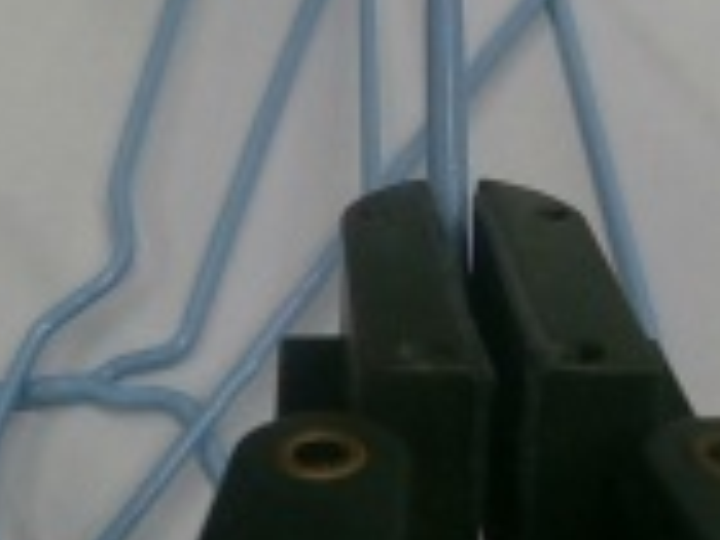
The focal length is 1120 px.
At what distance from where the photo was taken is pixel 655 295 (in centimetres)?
24.4

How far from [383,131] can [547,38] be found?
0.049 metres

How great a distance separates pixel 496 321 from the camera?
87mm

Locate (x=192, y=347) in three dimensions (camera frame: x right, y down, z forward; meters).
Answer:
(-0.035, 0.016, 0.238)

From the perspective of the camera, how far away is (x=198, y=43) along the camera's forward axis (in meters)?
0.273

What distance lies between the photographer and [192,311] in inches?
9.46

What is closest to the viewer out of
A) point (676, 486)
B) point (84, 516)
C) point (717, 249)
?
point (676, 486)

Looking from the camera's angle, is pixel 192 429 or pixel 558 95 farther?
pixel 558 95

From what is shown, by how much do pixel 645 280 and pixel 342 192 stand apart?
70mm

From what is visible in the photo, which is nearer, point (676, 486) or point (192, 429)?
point (676, 486)

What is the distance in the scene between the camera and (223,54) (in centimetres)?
27.1

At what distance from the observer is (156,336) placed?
0.240 metres

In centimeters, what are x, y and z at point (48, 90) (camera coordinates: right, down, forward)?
(-7.5, -4.3, 26.6)

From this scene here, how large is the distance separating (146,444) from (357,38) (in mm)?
111

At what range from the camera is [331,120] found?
0.863 feet

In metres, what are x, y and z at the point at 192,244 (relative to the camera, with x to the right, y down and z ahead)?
(-0.037, -0.006, 0.249)

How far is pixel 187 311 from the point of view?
9.47 inches

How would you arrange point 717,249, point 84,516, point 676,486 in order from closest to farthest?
point 676,486
point 84,516
point 717,249

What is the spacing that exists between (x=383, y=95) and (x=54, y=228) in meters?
0.083

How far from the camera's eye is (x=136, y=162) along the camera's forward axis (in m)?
0.258

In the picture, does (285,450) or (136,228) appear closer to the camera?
(285,450)

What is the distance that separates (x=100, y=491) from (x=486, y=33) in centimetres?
14.1

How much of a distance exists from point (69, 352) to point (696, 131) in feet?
0.497
